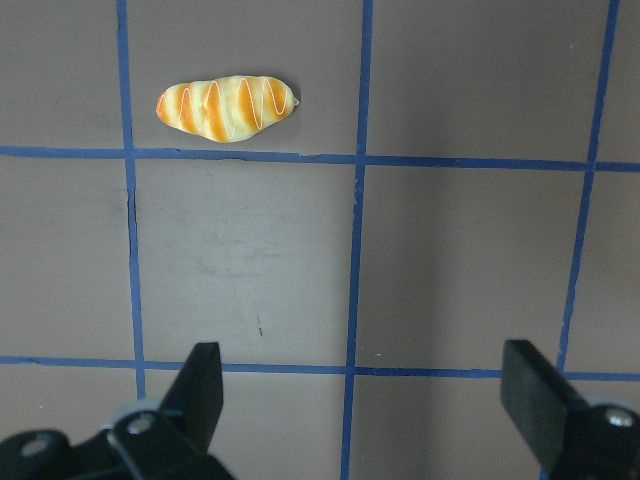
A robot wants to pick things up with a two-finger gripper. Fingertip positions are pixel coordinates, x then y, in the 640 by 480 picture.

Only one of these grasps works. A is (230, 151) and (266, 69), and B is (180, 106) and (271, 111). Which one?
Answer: A

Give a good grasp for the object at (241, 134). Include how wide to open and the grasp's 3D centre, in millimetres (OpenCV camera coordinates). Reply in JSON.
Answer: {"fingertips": [[225, 68], [228, 151]], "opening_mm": 81, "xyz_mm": [-100, -127, 465]}

